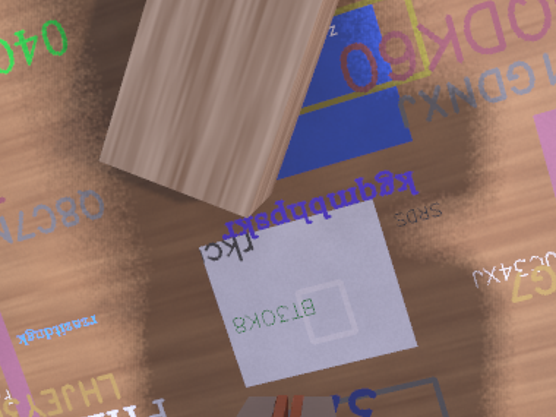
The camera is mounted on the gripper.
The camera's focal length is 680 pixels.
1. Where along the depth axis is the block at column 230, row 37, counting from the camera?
about 165mm
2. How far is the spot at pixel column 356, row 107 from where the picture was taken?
about 191mm
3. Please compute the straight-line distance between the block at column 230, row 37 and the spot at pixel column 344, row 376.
about 109mm
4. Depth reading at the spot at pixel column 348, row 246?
about 202mm
